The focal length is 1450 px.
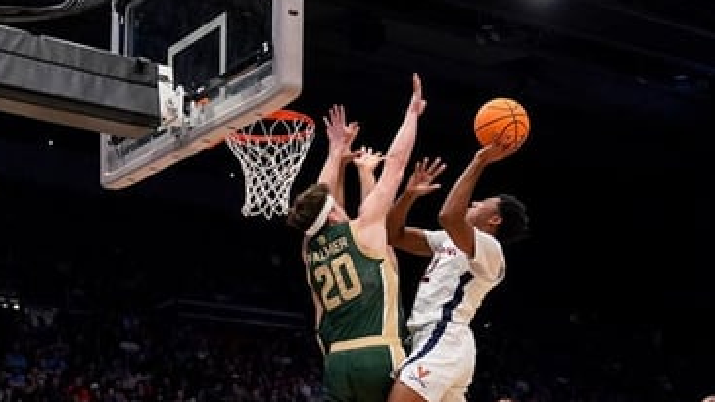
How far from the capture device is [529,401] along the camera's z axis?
1121 inches

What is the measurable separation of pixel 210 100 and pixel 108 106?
25.0 inches

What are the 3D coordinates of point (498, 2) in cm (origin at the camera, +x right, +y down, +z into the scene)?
(230, -322, 2388)

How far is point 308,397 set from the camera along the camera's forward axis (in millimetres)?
25623

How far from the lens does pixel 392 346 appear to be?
729cm

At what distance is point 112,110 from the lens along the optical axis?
358 inches

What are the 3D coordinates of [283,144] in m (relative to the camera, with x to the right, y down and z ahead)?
(-0.61, -0.47, 12.01)

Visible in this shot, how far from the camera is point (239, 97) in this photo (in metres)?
8.77

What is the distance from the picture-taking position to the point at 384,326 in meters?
7.28

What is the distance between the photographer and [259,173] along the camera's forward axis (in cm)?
1174

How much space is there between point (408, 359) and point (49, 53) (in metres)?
3.25

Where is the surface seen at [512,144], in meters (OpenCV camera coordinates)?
(0.75, -0.28, 7.10)

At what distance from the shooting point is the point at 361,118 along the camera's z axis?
30269 mm

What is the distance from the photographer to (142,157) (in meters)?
9.54

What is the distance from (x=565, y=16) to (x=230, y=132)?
16608 mm
